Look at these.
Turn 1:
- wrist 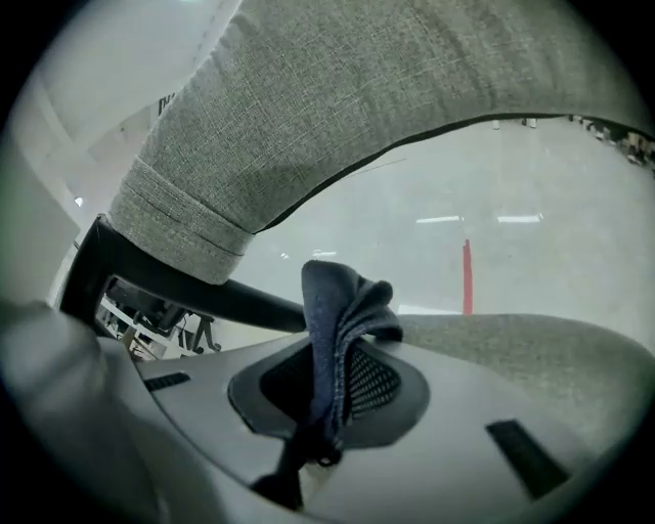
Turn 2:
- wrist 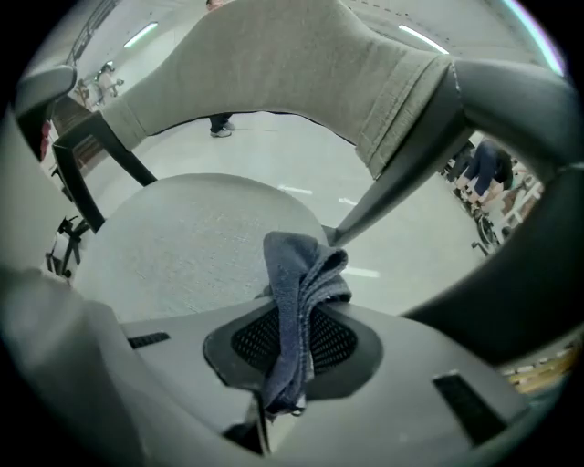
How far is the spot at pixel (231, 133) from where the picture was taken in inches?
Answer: ~60.3 in.
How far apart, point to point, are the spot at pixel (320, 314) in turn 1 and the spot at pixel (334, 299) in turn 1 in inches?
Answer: ~0.5 in.
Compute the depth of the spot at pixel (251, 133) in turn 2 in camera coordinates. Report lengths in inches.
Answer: ~60.4 in.
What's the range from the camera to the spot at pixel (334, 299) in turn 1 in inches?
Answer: ~3.8 in.
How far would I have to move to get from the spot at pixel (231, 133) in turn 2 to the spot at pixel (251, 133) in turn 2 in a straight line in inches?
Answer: ~11.6 in.
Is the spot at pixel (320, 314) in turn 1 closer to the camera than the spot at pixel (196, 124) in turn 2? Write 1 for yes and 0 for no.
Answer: 1
